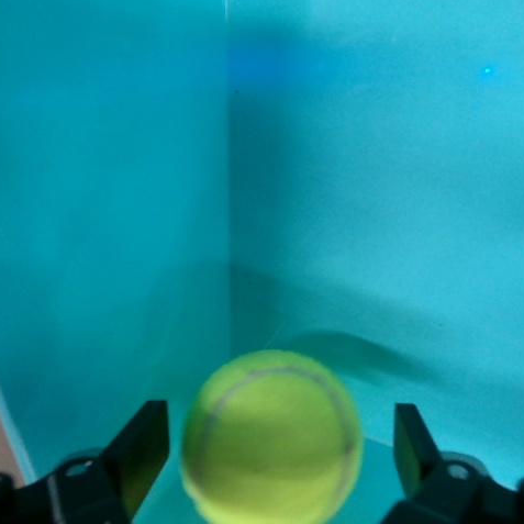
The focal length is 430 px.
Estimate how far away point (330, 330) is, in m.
0.184
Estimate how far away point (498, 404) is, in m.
0.171
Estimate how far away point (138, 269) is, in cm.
13.8
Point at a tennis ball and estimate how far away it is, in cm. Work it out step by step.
Position in the image: (274, 441)
Endpoints: (184, 436), (361, 436)
Apparent size = 361 - 184 = 177 px
Physical size: about 6.1 cm
Distance = focal length * physical size / apparent size = 430 * 6.1 / 177 = 14.8 cm
